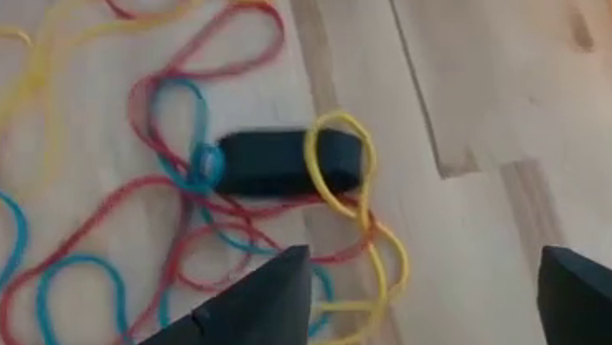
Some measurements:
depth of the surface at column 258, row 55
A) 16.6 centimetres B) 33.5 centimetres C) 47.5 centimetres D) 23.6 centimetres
D
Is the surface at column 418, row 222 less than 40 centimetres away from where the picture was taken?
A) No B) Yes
B
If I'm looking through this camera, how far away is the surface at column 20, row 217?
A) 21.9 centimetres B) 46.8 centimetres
A
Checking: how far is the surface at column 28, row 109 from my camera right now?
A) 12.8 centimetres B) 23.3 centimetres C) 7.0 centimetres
B
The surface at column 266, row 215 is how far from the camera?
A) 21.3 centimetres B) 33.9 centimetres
A
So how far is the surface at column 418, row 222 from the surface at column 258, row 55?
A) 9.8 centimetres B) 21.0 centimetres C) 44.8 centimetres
A
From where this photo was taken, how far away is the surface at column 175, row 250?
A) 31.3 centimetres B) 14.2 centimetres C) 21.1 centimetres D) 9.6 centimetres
C
